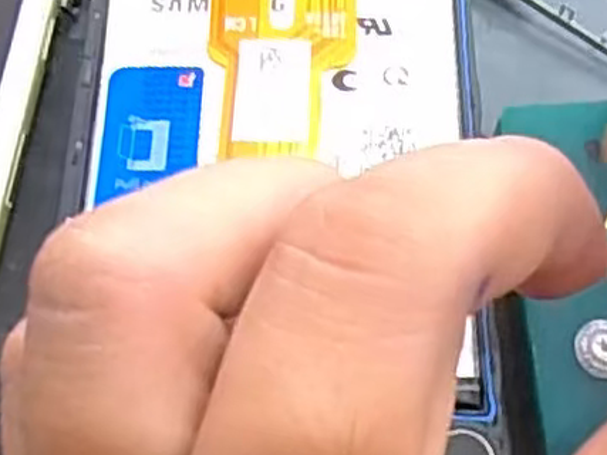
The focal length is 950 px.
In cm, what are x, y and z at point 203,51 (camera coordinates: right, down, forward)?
(-1.9, -3.3, 17.9)

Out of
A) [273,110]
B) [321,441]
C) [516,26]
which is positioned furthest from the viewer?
[516,26]

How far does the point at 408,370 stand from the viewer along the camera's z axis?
91mm

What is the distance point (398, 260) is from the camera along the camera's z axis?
9.0cm

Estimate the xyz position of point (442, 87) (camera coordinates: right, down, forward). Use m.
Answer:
(0.026, -0.026, 0.176)

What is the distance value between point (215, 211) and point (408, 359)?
27mm

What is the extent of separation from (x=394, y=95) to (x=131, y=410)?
0.309 feet

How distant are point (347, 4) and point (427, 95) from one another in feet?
0.081

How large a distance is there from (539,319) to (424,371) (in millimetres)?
74

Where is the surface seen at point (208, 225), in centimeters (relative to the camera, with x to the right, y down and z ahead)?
(-1.0, 0.0, 10.2)

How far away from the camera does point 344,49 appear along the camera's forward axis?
17.8 cm

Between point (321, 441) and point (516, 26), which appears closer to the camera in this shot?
point (321, 441)

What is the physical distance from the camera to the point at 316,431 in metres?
0.087

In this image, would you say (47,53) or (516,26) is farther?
(516,26)

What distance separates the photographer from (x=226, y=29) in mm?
181

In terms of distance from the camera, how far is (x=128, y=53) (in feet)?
0.584

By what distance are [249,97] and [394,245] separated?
0.288 ft

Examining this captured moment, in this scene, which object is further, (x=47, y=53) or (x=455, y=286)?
(x=47, y=53)

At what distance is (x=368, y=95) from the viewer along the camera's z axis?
0.571 feet

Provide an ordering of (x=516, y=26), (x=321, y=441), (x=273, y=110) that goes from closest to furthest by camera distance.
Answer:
(x=321, y=441) → (x=273, y=110) → (x=516, y=26)

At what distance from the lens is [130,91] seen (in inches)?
6.89

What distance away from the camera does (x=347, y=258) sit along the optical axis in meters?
0.090

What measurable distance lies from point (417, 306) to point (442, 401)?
0.52 inches
